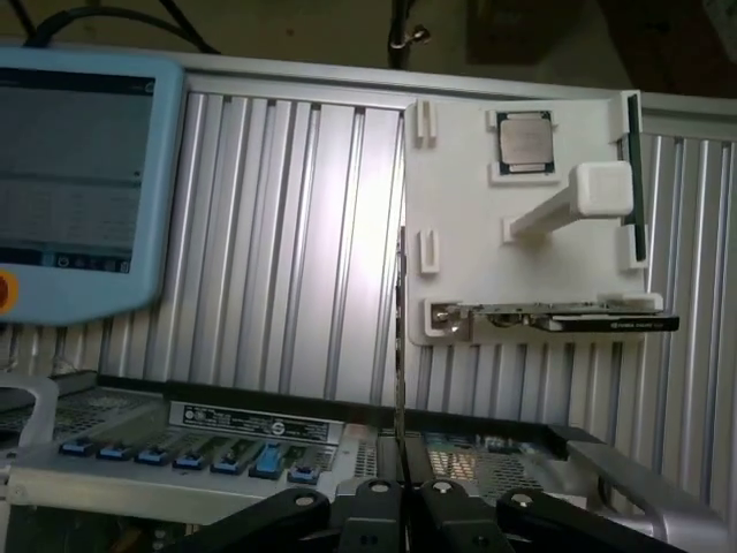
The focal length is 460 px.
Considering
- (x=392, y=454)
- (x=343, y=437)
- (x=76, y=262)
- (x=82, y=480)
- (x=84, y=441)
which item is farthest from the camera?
(x=76, y=262)

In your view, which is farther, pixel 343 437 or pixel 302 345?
pixel 302 345

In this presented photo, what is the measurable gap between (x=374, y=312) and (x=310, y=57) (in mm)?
1121

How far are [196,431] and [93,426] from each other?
0.086 metres

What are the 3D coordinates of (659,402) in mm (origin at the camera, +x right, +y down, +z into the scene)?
(245, 101, 376)

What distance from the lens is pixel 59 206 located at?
0.367 m

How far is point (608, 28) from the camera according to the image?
128.0 centimetres

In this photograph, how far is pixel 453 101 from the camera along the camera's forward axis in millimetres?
392

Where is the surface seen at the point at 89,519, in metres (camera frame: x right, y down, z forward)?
(-0.177, 0.151, 0.284)

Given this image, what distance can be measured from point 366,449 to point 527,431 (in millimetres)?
143

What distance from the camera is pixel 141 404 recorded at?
345 mm

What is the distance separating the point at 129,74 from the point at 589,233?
40.4 centimetres

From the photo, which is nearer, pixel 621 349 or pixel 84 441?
pixel 84 441

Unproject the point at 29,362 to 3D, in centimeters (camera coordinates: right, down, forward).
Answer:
(-29.0, 6.9, 38.5)

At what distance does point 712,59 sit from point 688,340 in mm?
973

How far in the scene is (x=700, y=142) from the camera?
1.288 ft

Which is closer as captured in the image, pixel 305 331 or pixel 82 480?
pixel 82 480

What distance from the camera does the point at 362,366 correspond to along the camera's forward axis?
1.260 ft

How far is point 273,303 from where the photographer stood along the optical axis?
0.389 meters

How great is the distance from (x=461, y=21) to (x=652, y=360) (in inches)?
48.19

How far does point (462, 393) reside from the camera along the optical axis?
0.382m

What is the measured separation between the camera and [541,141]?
0.372 m

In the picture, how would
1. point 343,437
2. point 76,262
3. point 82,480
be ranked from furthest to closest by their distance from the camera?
point 76,262 > point 343,437 > point 82,480
